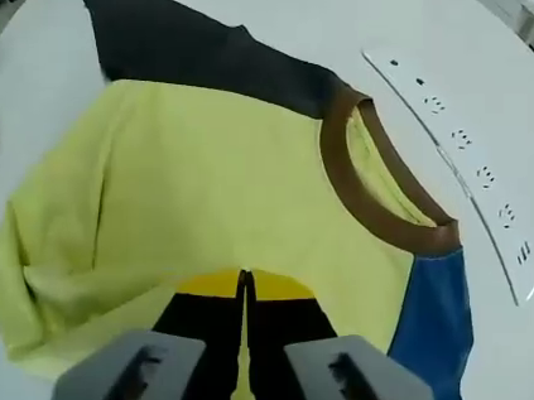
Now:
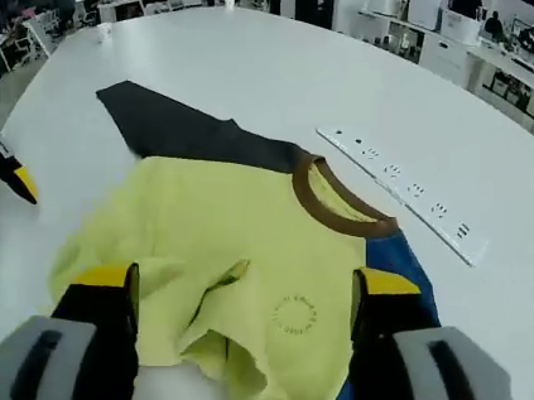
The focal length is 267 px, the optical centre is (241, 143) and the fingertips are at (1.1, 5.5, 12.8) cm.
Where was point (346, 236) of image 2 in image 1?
[388, 245]
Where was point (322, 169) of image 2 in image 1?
[368, 120]
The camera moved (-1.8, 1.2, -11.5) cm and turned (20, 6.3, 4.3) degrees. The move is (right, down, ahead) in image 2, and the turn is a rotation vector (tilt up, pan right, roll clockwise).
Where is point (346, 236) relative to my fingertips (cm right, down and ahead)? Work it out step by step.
Same point in image 1: (388, 245)
Lens distortion: large, but it mostly cancels out here
Corrected for the turn = (388, 245) rotated by (-20, -6.3, -4.3) degrees = (390, 349)
Shift in y = 349 - 236 = 113 px
Pixels from centre = 349 - 143 = 206 px
Depth = (focal length * move down - pixels from centre * move ahead) / shift = (267 * 1.2 - 206 * (-11.5)) / 113 = (320.4 - (-2369)) / 113 = 2689.4 / 113 = 23.8 cm
Right of the camera: about 10.4 cm
Down from the camera: about 9.2 cm
Offset = (right, down, depth) - fingertips = (10.4, 9.2, 23.8) - (1.1, 5.5, 12.8) = (9.3, 3.7, 11.0) cm
Between the fingers? no
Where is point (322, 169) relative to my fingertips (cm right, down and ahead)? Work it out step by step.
Same point in image 1: (368, 120)
Lens distortion: too large to triangulate
Depth by eye: about 31.2 cm
Right of the camera: about 9.8 cm
Down from the camera: about 3.2 cm
Offset = (right, down, depth) - fingertips = (9.8, 3.2, 31.2) - (1.1, 5.5, 12.8) = (8.7, -2.3, 18.4) cm
Between the fingers? no
